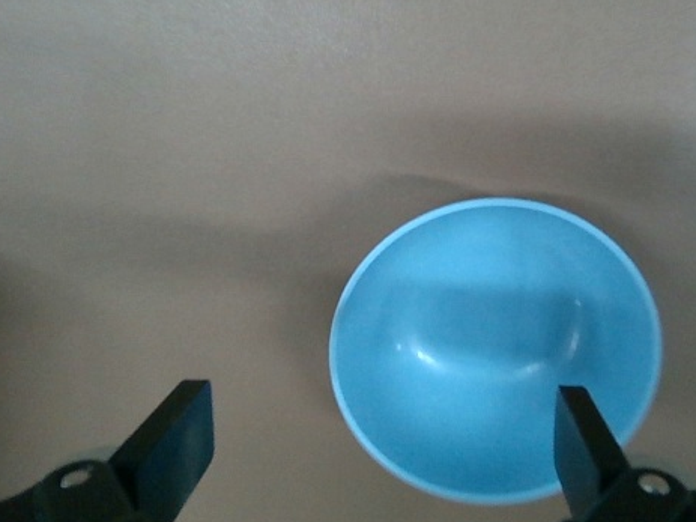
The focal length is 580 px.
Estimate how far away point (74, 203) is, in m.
0.286
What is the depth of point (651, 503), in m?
0.099
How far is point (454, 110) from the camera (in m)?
0.272
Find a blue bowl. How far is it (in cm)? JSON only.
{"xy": [492, 303], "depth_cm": 28.6}
